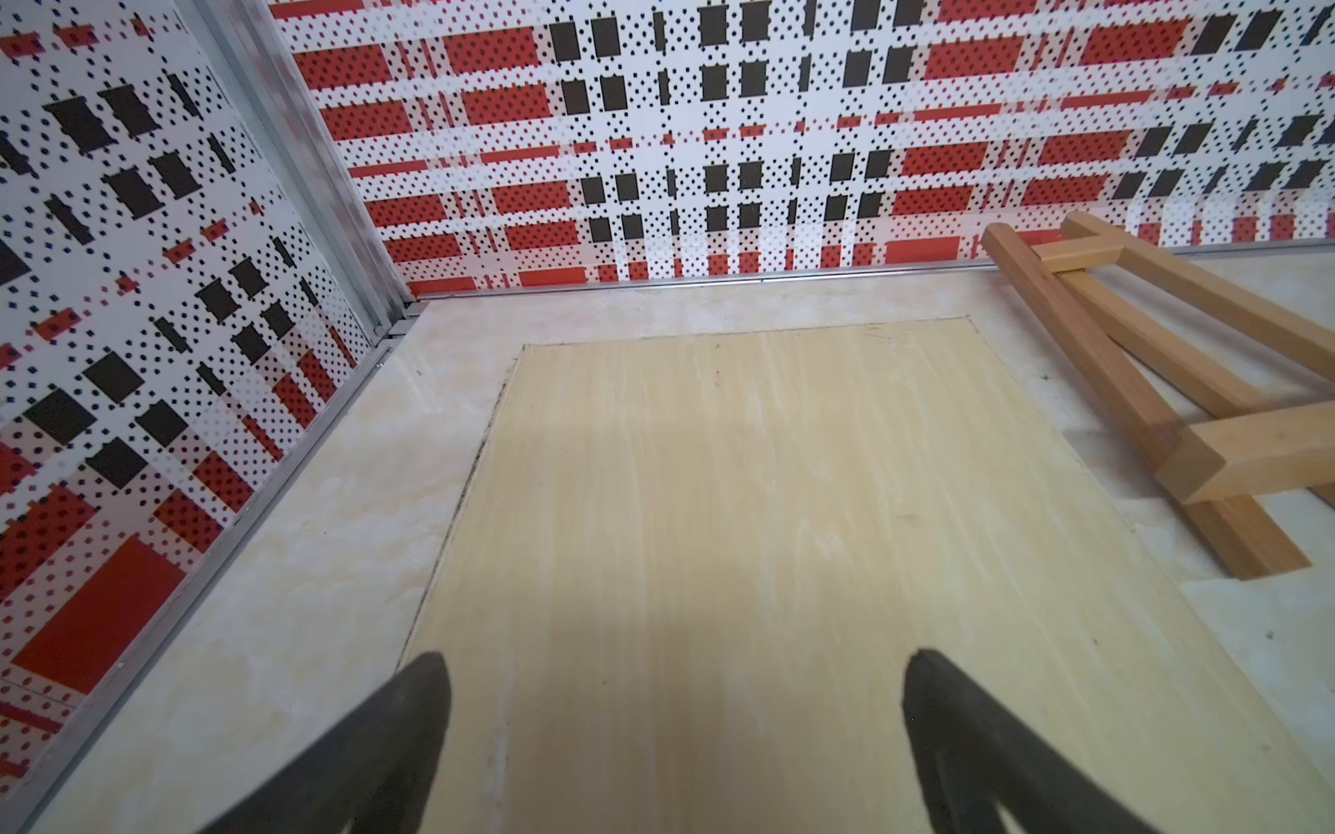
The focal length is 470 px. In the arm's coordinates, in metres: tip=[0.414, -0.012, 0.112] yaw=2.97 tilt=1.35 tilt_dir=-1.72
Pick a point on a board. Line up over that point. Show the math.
Board: at (723, 504)
Where the gripper would land: (699, 800)
Gap right in the picture: about 0.016 m
Gap up in the picture: about 0.107 m
Picture right, in the arm's axes = (cos(yaw), sin(yaw)) = (cos(2.97), sin(2.97)) = (-0.985, 0.171)
Picture up, in the arm's axes = (-sin(yaw), cos(yaw)) = (-0.171, -0.985)
Move = gap right * picture right + gap up * picture up = 0.016 * (-0.985, 0.171) + 0.107 * (-0.171, -0.985) = (-0.034, -0.103) m
New position = tip + move = (0.414, -0.012) + (-0.034, -0.103) = (0.380, -0.115) m
Length of the move = sqrt((-0.034)^2 + (-0.103)^2) = 0.108 m
Lined up before the move (within 0.02 m)? 0.108 >= 0.02, so no
